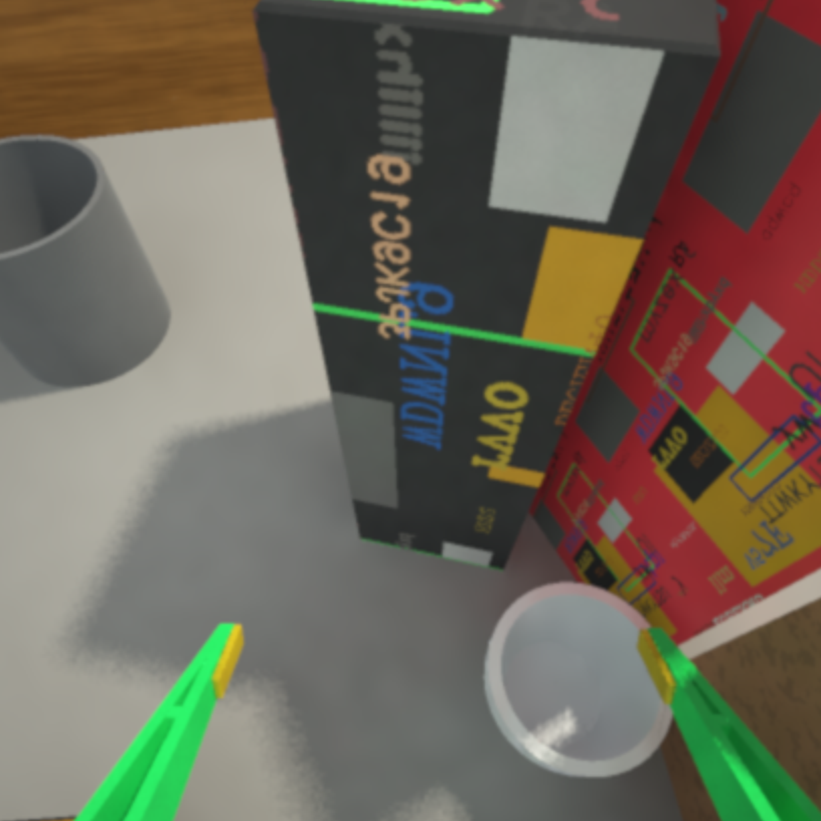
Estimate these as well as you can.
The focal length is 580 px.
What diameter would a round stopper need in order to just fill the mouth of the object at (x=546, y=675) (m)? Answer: 0.04
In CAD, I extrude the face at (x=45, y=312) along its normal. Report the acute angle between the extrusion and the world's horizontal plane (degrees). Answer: 0
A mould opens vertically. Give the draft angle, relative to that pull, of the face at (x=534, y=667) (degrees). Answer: 90
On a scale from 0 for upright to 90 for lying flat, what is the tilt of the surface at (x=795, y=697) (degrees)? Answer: 0
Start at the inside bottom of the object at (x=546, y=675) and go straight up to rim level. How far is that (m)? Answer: 0.04
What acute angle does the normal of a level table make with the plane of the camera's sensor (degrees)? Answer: 56
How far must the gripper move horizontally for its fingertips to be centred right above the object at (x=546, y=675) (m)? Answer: 0.04
